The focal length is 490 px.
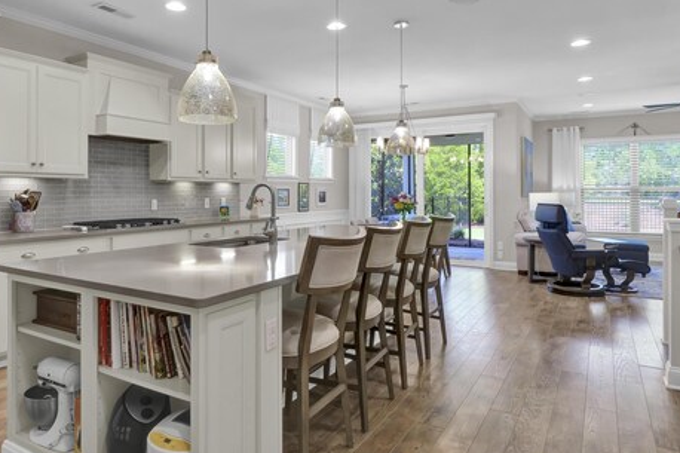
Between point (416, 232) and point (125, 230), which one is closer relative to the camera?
point (416, 232)

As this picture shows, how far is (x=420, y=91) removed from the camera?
6968 millimetres

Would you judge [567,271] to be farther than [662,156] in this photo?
No

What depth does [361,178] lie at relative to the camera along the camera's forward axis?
890 cm

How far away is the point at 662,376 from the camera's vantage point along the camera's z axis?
11.3 ft

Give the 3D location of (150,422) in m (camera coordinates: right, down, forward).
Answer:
(-0.75, 0.77, 1.95)

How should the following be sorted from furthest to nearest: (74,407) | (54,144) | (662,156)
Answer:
(662,156)
(54,144)
(74,407)

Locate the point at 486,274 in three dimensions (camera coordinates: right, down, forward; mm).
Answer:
(2155, 686, 7424)

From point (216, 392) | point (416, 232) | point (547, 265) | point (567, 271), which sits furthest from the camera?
point (547, 265)

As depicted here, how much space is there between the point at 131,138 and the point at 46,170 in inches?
36.1

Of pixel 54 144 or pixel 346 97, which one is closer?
pixel 54 144

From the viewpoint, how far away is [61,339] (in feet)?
6.67

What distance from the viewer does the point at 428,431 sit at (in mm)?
2637

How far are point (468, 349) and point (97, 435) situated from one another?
2.80m

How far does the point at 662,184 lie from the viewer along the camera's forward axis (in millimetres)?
8908

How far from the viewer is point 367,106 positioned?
8.05m

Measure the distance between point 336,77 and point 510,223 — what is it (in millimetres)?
3702

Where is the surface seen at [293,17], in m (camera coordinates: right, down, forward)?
(-0.40, -1.78, 4.00)

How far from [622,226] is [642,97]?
2578mm

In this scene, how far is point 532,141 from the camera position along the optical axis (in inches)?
367

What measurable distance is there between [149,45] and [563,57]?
4.41 m

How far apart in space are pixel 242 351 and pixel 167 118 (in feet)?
11.9

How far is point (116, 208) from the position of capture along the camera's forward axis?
15.3ft
